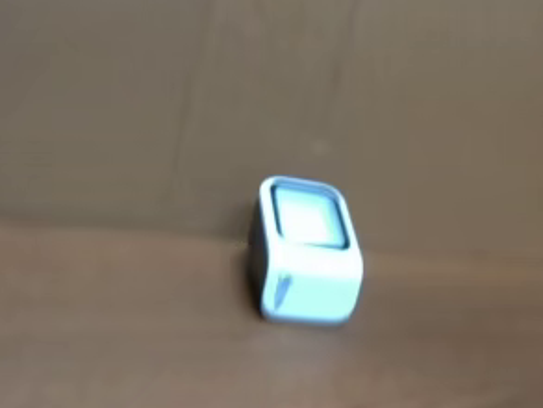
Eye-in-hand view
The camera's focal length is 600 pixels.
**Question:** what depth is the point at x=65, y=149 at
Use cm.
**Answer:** That's 56.9 cm.

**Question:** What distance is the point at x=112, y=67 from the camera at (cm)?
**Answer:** Somewhere near 55.1 cm.

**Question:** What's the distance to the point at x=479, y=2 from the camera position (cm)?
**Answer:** The point at x=479, y=2 sits about 62.8 cm away.

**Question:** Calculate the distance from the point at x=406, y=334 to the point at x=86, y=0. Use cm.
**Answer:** It comes to 41.4 cm.

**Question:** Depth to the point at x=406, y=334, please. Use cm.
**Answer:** About 56.5 cm.

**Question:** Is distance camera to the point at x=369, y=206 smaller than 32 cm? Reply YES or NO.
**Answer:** NO

